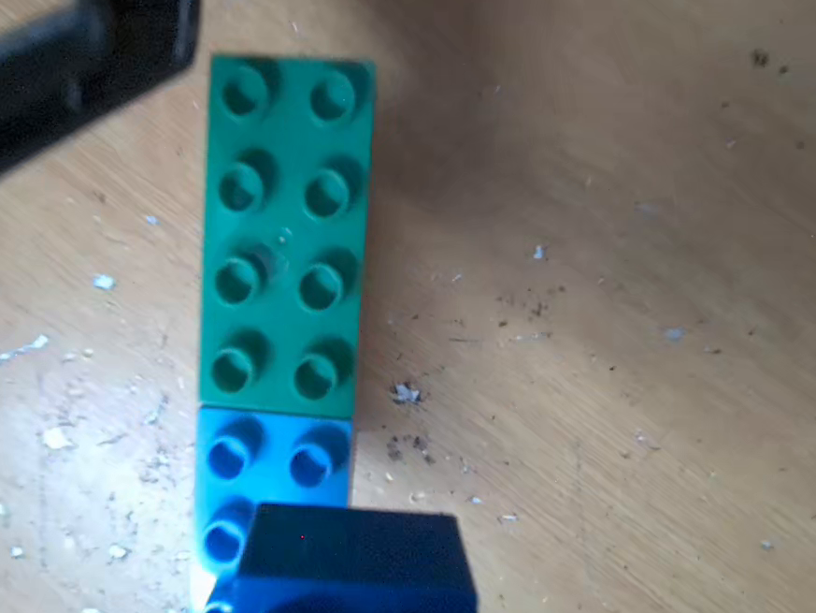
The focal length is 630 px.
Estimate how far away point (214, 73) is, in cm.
11.8
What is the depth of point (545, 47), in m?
0.181
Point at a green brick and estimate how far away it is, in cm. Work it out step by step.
Position in the image: (292, 112)
Endpoints: (205, 230), (364, 241)
Size in pixels = sqrt((364 - 205)^2 + (241 - 230)^2) = 159 px
Physical size ≈ 3.1 cm
Depth = focal length * physical size / size in pixels = 630 * 3.1 / 159 = 12.3 cm
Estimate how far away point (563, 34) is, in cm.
18.0
